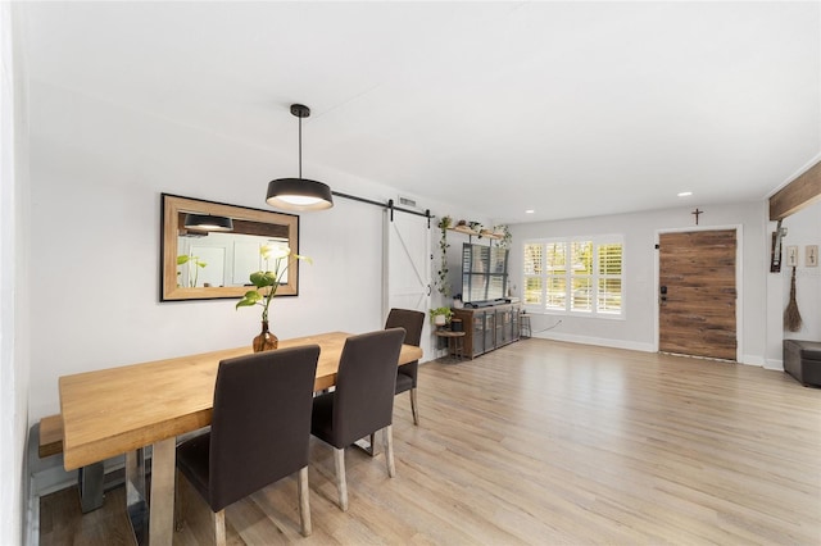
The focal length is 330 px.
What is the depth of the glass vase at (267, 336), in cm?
219.1
